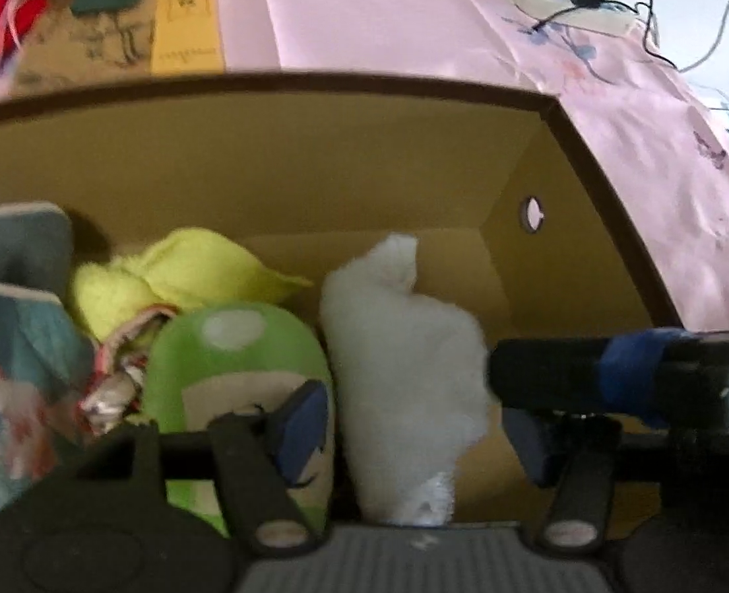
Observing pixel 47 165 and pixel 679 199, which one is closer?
pixel 47 165

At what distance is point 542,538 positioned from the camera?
0.059 meters

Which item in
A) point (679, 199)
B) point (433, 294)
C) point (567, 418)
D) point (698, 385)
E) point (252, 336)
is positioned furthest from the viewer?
point (679, 199)

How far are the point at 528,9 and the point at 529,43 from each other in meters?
0.082

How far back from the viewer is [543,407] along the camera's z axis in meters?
0.106

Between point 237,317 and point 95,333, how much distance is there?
73 millimetres

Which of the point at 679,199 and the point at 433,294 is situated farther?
the point at 679,199

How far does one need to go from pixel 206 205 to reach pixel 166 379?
10.7 centimetres

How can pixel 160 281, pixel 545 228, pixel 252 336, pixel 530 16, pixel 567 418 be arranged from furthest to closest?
pixel 530 16, pixel 545 228, pixel 160 281, pixel 252 336, pixel 567 418

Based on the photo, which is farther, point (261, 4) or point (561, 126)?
point (261, 4)

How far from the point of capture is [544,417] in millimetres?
105

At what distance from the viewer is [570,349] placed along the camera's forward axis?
9.8 cm

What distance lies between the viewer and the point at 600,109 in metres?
0.404

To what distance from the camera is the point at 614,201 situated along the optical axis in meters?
0.185

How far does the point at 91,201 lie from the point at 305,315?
124 mm

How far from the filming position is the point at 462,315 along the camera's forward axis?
8.09 inches

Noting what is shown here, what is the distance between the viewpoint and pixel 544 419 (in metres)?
0.104

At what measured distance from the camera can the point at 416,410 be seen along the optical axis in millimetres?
183

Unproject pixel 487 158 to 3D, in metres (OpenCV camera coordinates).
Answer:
(0.063, -0.072, 0.244)

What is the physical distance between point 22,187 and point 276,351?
15.1 centimetres

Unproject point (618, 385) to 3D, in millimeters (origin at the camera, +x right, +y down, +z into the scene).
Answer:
(50, 18, 87)

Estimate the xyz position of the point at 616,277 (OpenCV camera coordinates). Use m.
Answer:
(0.106, -0.007, 0.189)

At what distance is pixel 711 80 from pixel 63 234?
1.198m
